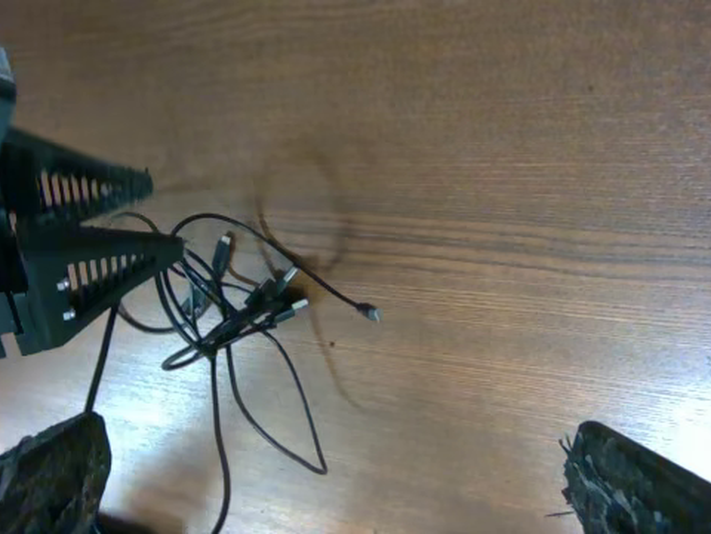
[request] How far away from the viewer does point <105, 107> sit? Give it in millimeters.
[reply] Around 413 millimeters
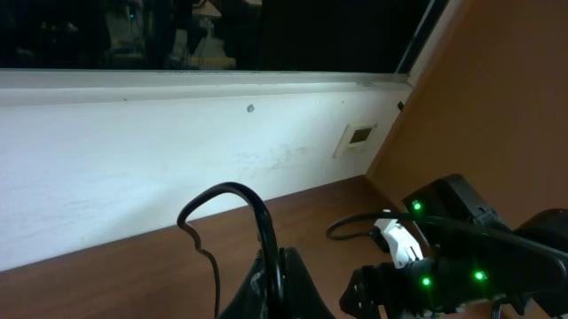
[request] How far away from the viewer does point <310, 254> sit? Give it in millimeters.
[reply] Around 772 millimeters
